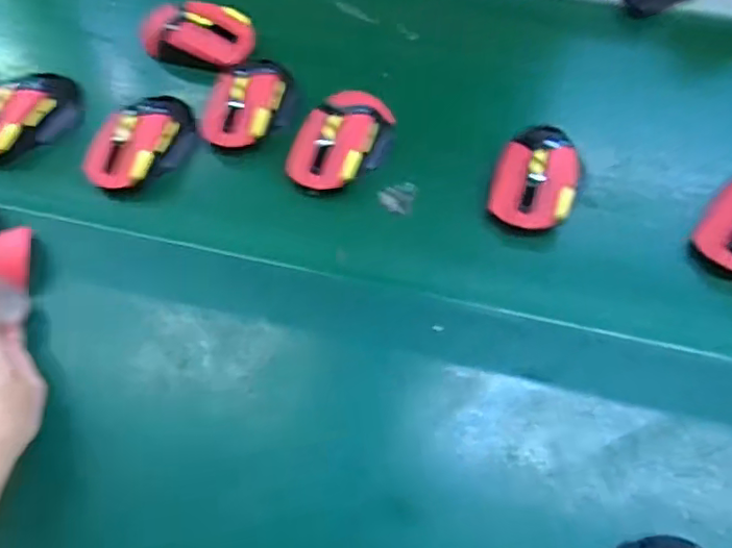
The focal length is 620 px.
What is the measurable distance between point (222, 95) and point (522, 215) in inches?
11.45

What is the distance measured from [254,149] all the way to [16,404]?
29.9 centimetres

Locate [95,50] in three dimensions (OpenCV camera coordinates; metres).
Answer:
(-0.384, -0.318, 0.880)

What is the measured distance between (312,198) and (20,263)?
0.778 feet

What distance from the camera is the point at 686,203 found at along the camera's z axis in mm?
517

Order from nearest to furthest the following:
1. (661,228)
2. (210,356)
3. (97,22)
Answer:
(210,356) < (661,228) < (97,22)

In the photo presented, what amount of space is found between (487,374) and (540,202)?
0.497ft

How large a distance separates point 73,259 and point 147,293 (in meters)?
0.076

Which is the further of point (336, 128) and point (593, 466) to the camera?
point (336, 128)

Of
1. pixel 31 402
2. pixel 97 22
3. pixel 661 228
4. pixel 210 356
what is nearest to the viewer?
pixel 31 402

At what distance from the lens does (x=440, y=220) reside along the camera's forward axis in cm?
51.7

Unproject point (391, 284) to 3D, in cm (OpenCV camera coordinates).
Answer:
(2.0, 0.9, 49.2)

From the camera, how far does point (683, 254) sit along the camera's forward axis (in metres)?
0.498

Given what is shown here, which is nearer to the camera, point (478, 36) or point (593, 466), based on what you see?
point (593, 466)

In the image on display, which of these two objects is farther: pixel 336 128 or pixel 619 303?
pixel 336 128

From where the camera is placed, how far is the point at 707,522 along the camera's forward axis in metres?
0.384

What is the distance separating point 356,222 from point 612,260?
0.213 metres

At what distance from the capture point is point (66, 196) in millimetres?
568

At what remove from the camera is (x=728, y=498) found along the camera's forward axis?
0.395 metres

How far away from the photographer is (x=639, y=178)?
0.560m

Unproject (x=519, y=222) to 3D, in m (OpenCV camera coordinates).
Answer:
(0.125, -0.042, 0.502)

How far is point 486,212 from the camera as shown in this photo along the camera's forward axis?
520mm

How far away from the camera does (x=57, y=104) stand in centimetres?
58.9
